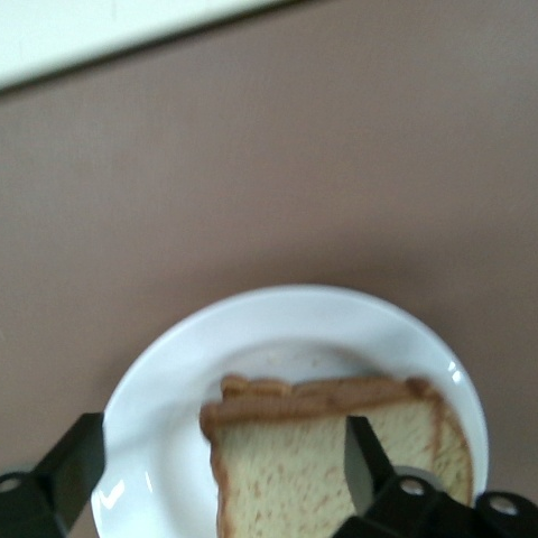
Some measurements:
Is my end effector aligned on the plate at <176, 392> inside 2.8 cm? no
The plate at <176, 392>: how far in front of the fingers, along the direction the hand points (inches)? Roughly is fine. 3 in
